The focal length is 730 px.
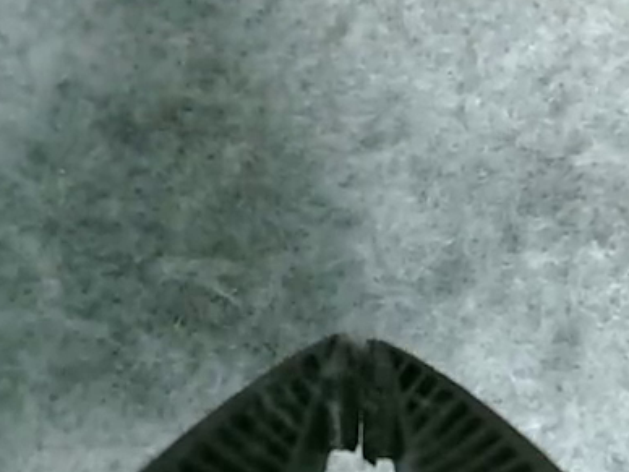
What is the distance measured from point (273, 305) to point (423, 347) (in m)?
0.034

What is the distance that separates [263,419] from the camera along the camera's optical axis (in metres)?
0.104

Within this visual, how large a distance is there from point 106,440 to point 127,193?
52 millimetres

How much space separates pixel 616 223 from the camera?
163mm

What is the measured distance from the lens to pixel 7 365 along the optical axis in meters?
0.160

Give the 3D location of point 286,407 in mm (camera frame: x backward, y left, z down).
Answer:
(-108, 4, 25)

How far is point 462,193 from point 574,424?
0.186 ft

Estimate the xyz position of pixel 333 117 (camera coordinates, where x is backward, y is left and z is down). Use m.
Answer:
(-0.170, -0.004, -0.028)

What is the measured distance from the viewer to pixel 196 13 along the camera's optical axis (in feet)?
0.578

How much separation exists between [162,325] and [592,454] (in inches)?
3.79

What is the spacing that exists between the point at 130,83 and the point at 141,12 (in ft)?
0.058

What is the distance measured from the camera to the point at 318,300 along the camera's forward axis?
6.34 inches

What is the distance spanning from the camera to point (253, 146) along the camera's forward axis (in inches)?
6.67

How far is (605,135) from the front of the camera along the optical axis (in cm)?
16.8

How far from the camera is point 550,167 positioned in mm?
167

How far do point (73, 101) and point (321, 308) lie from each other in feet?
0.240

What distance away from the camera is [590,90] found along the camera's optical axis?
17.0 cm

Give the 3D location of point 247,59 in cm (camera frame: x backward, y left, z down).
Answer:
(-17.4, 1.6, -4.1)
